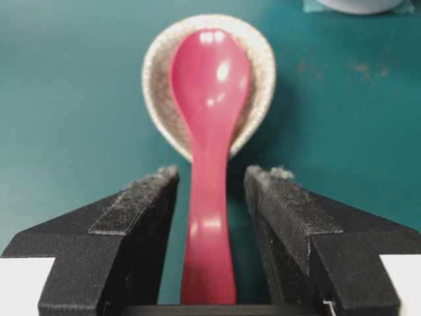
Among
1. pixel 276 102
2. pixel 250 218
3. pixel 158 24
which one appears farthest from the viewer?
pixel 158 24

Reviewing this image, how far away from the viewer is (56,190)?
0.625 ft

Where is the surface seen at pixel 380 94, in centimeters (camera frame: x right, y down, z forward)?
(8.5, -3.4, 21.0)

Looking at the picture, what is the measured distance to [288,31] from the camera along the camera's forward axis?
243mm

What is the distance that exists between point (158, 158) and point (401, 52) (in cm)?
14.1

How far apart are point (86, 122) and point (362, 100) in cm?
13.7

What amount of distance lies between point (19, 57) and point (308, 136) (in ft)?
0.558

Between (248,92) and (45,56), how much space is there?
131 millimetres

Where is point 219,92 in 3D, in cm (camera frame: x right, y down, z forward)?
(0.5, -3.2, 18.8)

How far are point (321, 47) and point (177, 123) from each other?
10.1 cm

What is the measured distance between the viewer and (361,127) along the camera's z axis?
7.86 inches

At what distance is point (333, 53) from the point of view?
0.755 feet

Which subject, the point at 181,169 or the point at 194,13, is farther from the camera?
the point at 194,13

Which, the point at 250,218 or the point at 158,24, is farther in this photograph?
the point at 158,24

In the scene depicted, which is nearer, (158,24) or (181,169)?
(181,169)

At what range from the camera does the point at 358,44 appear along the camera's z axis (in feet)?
0.764

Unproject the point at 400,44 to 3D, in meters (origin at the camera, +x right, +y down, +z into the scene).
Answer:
(0.104, -0.064, 0.230)

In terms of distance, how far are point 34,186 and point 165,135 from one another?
0.066 meters

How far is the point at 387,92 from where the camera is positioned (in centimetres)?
21.1

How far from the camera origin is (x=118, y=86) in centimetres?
22.7

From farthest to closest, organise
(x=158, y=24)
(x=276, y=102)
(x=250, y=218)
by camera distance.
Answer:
(x=158, y=24) > (x=276, y=102) > (x=250, y=218)

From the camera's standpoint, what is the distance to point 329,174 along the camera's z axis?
18.6 cm

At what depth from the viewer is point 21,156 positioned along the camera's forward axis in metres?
0.204
